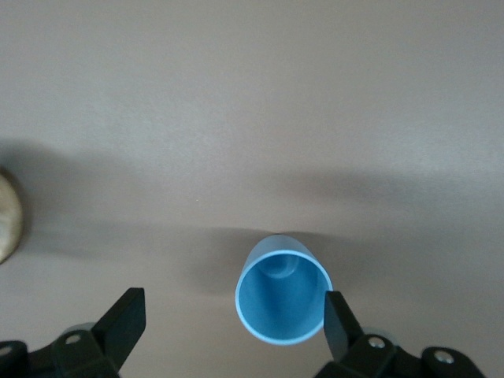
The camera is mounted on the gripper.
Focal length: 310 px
<question>What is the forward (approach-axis) distance from the jaw tips to the blue cup at x=283, y=298?
[a] 2 cm
[b] 14 cm
[c] 4 cm
[d] 7 cm</question>
<answer>[b]</answer>
<question>If I wanted my jaws lined up with the blue cup at x=283, y=298, how far would I slide sideways?
[a] 4 cm to the left
[b] 4 cm to the right</question>
<answer>[b]</answer>
